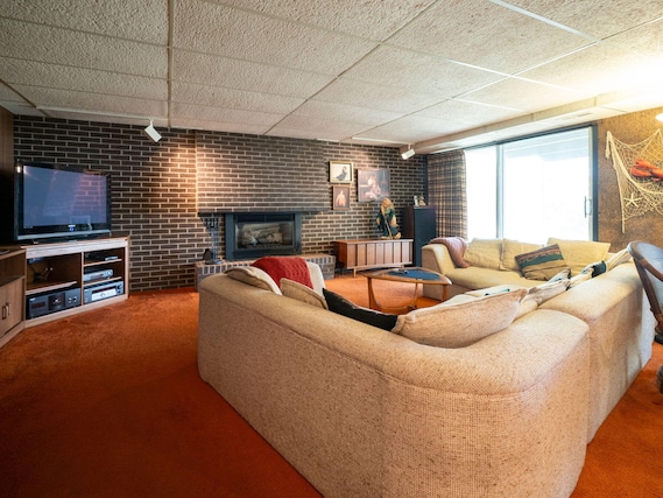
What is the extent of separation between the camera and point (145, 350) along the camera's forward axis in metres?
2.78

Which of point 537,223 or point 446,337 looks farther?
point 537,223

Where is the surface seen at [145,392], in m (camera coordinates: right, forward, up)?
(-1.10, 2.13, -0.84)

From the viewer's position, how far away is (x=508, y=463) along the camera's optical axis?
0.94 meters

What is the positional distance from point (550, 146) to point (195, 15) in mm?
4845

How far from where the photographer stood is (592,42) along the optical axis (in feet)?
8.38

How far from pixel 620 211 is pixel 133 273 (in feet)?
19.6

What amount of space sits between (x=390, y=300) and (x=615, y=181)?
2.90 m

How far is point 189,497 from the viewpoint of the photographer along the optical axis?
1335 mm

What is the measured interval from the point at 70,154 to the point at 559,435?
17.5 ft

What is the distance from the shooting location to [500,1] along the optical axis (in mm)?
2035

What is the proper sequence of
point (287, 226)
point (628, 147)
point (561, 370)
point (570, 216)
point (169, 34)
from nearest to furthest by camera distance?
point (561, 370) → point (169, 34) → point (628, 147) → point (570, 216) → point (287, 226)

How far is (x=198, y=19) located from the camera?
84.6 inches

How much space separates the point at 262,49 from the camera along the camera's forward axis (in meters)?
2.56

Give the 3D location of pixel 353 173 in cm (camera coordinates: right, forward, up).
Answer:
(38, 641, 131)

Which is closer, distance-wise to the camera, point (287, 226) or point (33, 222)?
point (33, 222)

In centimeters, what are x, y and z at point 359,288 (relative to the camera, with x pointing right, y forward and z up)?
(38, 512, -55)

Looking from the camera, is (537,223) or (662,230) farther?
(537,223)

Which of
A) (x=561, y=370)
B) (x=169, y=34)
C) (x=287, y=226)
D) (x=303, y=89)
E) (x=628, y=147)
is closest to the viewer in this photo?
(x=561, y=370)

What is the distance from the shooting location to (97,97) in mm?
3516

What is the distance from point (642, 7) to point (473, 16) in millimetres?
900

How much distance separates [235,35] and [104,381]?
234cm

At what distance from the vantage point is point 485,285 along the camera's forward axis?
3763 millimetres
